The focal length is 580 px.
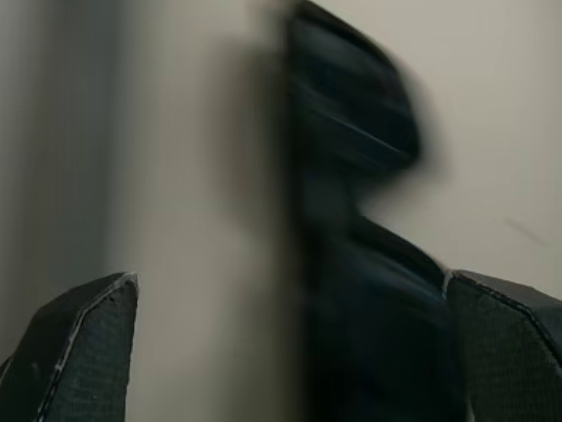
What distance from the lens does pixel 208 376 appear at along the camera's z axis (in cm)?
12.8

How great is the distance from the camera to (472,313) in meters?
0.10

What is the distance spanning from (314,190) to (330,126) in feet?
0.07

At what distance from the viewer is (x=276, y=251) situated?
0.483ft

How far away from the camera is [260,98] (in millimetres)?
168

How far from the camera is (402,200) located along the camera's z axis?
160mm

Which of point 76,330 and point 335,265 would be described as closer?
point 76,330

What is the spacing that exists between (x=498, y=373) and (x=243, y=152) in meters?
0.09

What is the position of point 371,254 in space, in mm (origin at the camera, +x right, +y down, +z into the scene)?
(23, 11, 147)

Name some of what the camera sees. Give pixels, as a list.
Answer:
- glasses (361, 329)

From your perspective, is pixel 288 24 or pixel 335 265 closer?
pixel 335 265

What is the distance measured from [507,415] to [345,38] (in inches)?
4.96

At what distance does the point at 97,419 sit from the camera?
74 millimetres

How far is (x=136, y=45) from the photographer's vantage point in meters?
0.17

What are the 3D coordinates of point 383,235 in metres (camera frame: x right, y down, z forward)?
(0.026, 0.007, 0.152)

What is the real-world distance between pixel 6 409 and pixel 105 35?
133 millimetres

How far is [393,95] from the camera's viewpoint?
174 millimetres
